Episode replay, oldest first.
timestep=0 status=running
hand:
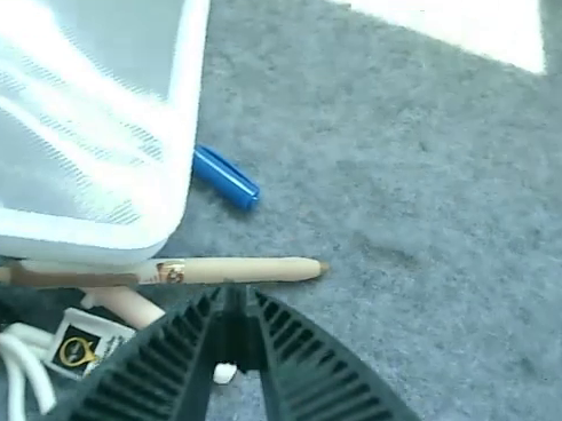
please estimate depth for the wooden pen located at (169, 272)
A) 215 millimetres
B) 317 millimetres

A)

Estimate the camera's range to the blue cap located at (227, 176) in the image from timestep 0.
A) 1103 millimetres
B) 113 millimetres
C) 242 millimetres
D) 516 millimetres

C)

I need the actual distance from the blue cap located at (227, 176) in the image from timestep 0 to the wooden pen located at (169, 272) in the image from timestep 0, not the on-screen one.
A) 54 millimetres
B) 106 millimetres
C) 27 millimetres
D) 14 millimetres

A)

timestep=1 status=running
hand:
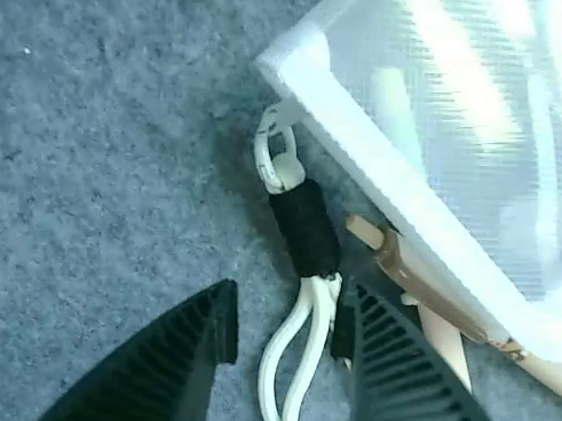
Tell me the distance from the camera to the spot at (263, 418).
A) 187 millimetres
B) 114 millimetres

A)

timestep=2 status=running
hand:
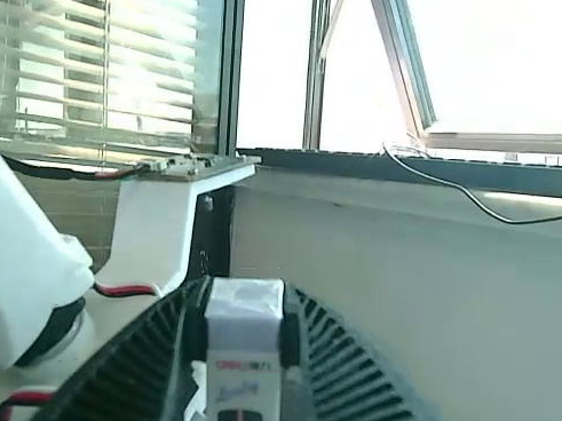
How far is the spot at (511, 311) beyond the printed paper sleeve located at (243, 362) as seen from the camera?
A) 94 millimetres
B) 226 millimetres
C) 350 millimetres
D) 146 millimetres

C)

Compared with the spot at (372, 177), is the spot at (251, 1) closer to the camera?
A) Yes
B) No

B)

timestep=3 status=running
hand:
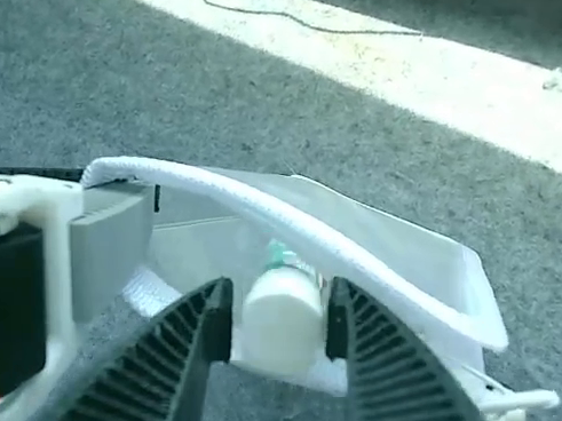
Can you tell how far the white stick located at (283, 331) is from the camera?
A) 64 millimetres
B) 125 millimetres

B)

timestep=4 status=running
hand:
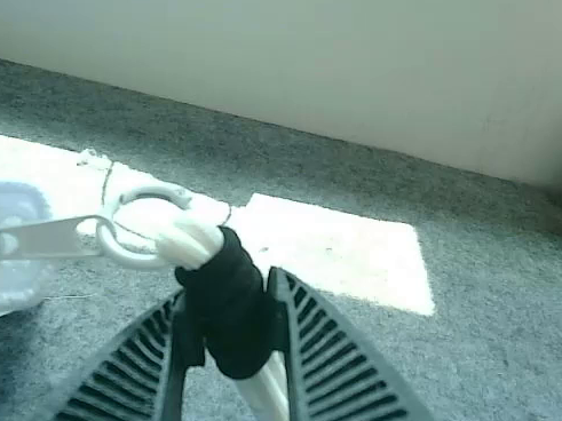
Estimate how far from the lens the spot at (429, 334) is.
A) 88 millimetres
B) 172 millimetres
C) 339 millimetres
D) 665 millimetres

C)

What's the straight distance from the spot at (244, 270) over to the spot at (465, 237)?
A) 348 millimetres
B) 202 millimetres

A)

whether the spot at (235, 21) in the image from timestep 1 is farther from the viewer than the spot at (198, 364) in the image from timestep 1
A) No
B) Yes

B)

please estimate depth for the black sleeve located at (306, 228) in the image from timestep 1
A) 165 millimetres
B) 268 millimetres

A)

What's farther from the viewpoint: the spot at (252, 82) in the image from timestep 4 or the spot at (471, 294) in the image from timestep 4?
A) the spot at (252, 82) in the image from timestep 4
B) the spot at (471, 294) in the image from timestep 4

A)

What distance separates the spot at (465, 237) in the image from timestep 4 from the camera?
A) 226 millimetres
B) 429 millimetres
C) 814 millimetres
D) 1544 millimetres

B)

